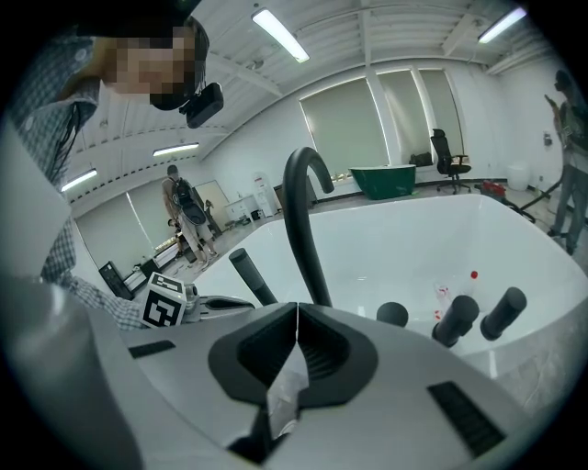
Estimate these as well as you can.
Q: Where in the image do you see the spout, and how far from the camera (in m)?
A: [299, 215], 0.13m
